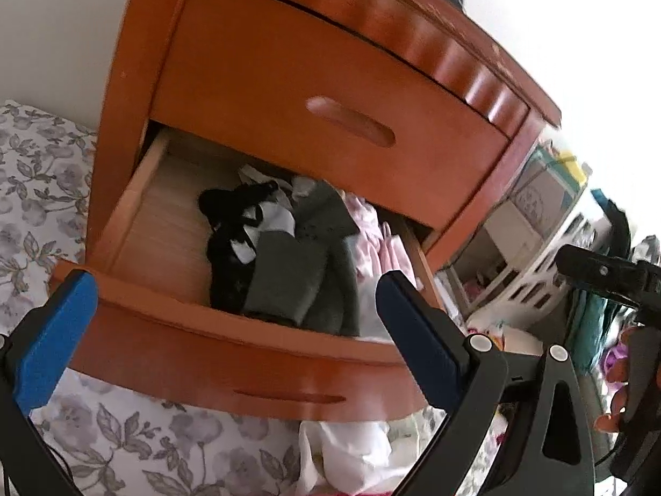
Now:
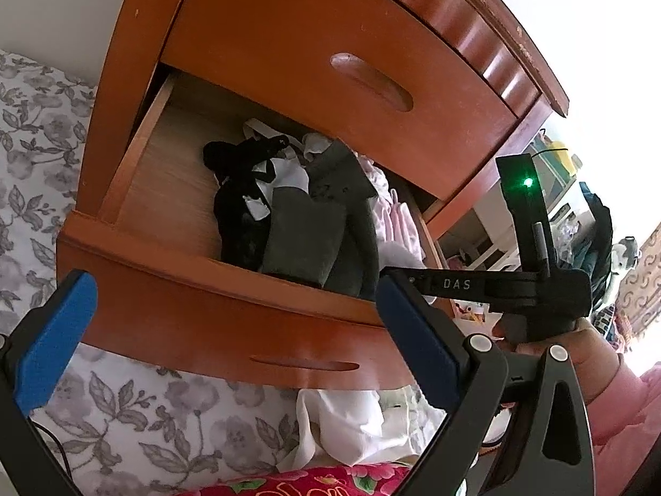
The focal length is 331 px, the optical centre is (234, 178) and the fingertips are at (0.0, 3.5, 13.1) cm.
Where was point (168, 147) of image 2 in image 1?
[166, 195]
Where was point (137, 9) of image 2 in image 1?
[124, 71]
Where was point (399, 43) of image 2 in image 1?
[372, 80]
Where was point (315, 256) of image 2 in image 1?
[292, 295]
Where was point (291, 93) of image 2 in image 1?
[272, 140]
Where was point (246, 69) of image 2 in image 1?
[228, 121]
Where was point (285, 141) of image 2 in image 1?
[274, 185]
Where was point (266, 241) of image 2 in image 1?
[250, 282]
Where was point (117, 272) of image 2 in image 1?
[111, 312]
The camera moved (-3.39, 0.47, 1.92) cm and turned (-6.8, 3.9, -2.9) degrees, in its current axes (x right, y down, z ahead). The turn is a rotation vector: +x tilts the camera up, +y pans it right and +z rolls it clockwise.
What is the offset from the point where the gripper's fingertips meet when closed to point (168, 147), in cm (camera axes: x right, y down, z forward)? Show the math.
Same point in image 1: (166, 195)
Lens distortion: small
With the camera's turn undone = (166, 195) rotated by (6.8, -3.9, 2.9) degrees = (142, 152)
Disparity in x = 142 - 168 = -26 px
Pixels from centre = 142 - 234 = -92 px
Depth = (focal length * move right - pixels from centre * move ahead) / disparity = (331 * (-3.39) - (-92) * 1.92) / (-26) = (-1122.09 - (-176.64)) / (-26) = -945.45 / (-26) = 36.4 cm
Right of the camera ≈ -7.4 cm
Down from the camera ≈ -3.5 cm
Offset = (right, down, depth) - fingertips = (-7.4, -3.5, 36.4) - (0.0, 3.5, 13.1) = (-7.4, -7.0, 23.3) cm
Between the fingers? no
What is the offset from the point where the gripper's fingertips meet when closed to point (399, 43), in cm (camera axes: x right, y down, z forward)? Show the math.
Same point in image 1: (372, 80)
Lens distortion: too large to triangulate
Depth by eye ≈ 25.1 cm
Right of the camera ≈ 14.7 cm
Down from the camera ≈ -12.0 cm
Offset = (right, down, depth) - fingertips = (14.7, -12.0, 25.1) - (0.0, 3.5, 13.1) = (14.7, -15.5, 12.0) cm
Between the fingers? no
